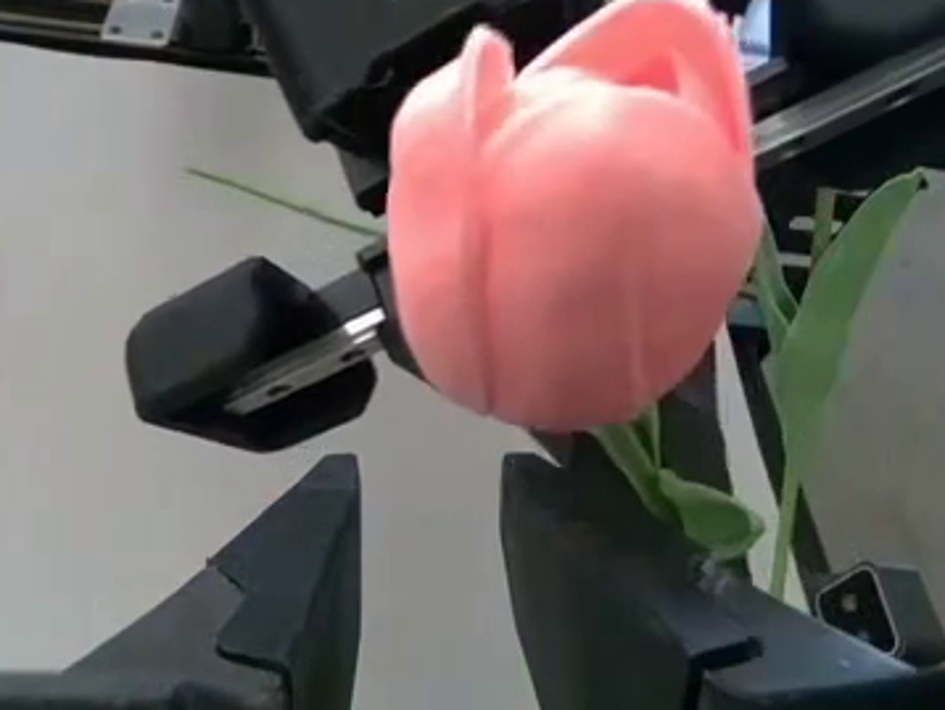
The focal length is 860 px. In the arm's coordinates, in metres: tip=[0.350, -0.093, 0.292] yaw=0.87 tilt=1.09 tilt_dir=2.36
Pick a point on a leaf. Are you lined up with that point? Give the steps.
Leaf: at (719, 521)
Spot straight below the gripper: (431, 508)
Error right in the image: about 0.063 m
Error up in the image: about 0.024 m
Image right, in the arm's axes = (cos(yaw), sin(yaw)) = (cos(0.87), sin(0.87)) = (0.645, 0.764)
Image up, in the arm's axes = (-sin(yaw), cos(yaw)) = (-0.764, 0.645)
Move = error right * image right + error up * image up = 0.063 * (0.645, 0.764) + 0.024 * (-0.764, 0.645) = (0.022, 0.064) m
Goal = tip + move = (0.350, -0.093) + (0.022, 0.064) = (0.372, -0.029) m
Length of the move = sqrt(0.022^2 + 0.064^2) = 0.068 m
Lined up (within 0.02 m)? 0.068 >= 0.02, so no
